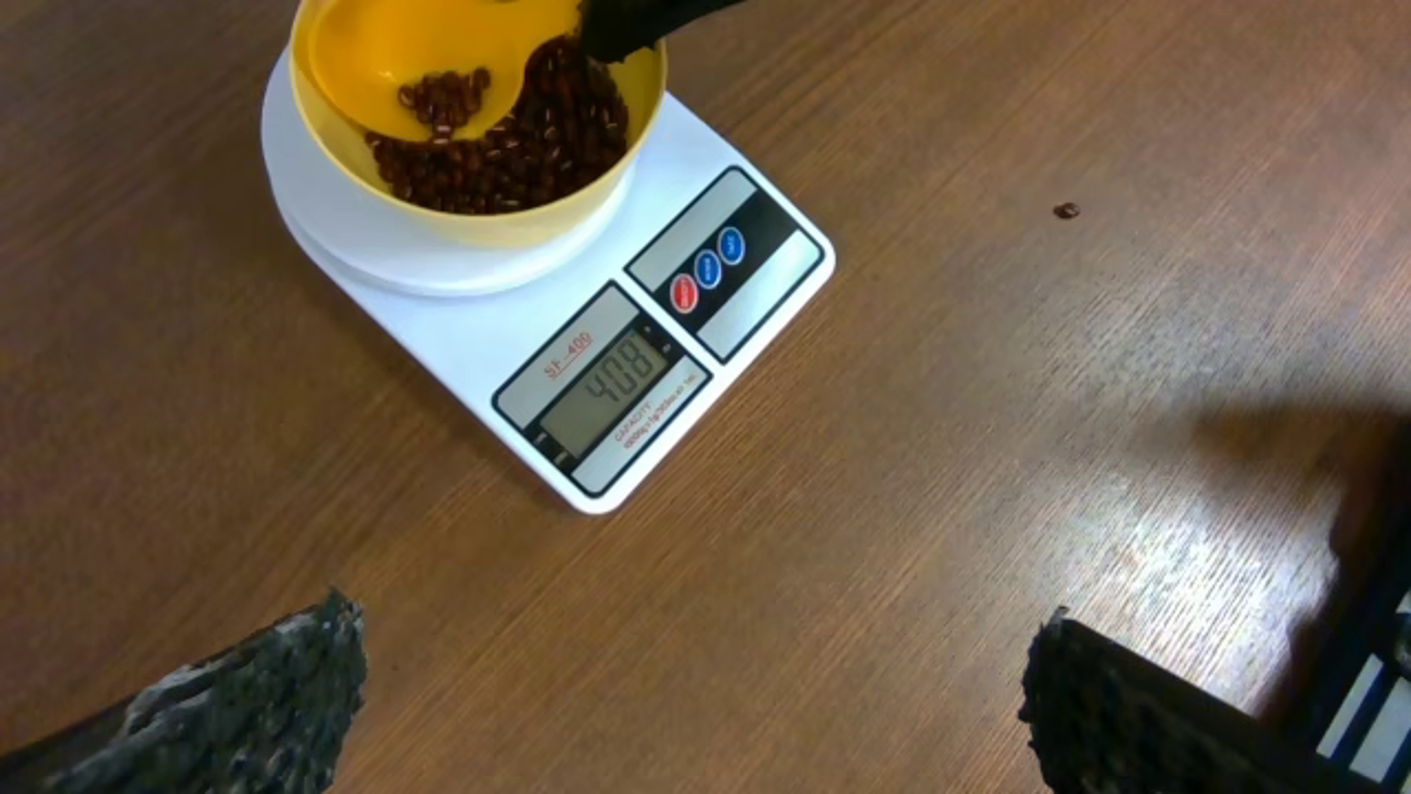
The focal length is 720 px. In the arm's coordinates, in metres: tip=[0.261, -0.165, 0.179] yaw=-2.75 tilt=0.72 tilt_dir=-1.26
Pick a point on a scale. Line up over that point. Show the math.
Scale: pixel (664, 331)
Going straight down, the gripper lands at: (668, 610)
Error right in the image: about -0.004 m
Error up in the image: about 0.106 m
Image right, in the arm's axes = (cos(yaw), sin(yaw)) = (cos(-2.75), sin(-2.75)) = (-0.924, -0.382)
Image up, in the arm's axes = (-sin(yaw), cos(yaw)) = (0.382, -0.924)
Move = error right * image right + error up * image up = -0.004 * (-0.924, -0.382) + 0.106 * (0.382, -0.924) = (0.044, -0.096) m
Goal = tip + move = (0.261, -0.165) + (0.044, -0.096) = (0.305, -0.261) m
Length of the move = sqrt(0.044^2 + (-0.096)^2) = 0.106 m
Lined up already (within 0.02 m)? 0.106 >= 0.02, so no
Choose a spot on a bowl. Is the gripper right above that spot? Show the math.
Bowl: pixel (475, 91)
Going straight down, the gripper lands at: (668, 610)
Error right in the image: about -0.072 m
Error up in the image: about 0.178 m
Image right, in the arm's axes = (cos(yaw), sin(yaw)) = (cos(-2.75), sin(-2.75)) = (-0.924, -0.382)
Image up, in the arm's axes = (-sin(yaw), cos(yaw)) = (0.382, -0.924)
Move = error right * image right + error up * image up = -0.072 * (-0.924, -0.382) + 0.178 * (0.382, -0.924) = (0.135, -0.137) m
Goal = tip + move = (0.261, -0.165) + (0.135, -0.137) = (0.396, -0.302) m
Length of the move = sqrt(0.135^2 + (-0.137)^2) = 0.192 m
Lined up (within 0.02 m)? 0.192 >= 0.02, so no
